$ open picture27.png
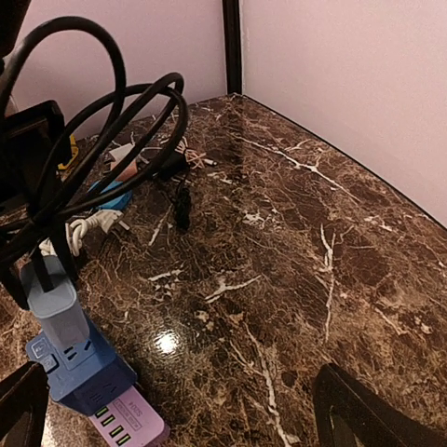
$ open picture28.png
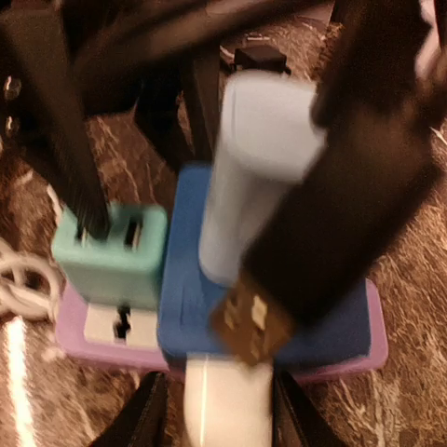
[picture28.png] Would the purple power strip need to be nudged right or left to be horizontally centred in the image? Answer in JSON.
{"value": "right"}
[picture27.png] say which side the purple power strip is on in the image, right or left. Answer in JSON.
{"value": "left"}
